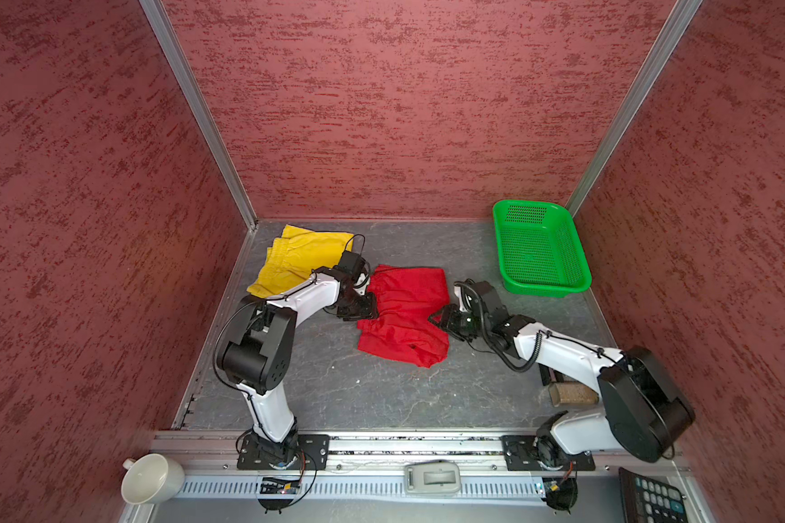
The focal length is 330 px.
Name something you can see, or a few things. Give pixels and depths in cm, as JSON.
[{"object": "white ceramic cup", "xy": [148, 479], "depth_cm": 67.6}, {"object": "green plastic basket", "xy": [539, 248], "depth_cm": 115.2}, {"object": "white slotted cable duct", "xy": [188, 487], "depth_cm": 71.1}, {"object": "black calculator", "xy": [645, 501], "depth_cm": 68.2}]
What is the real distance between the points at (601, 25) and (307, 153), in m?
0.846
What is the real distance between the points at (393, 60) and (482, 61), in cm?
22.7
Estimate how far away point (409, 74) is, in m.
0.856
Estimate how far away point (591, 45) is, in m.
0.808
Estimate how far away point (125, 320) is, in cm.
68.4
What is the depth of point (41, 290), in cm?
52.1
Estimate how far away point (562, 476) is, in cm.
72.9
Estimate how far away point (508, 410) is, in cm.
82.4
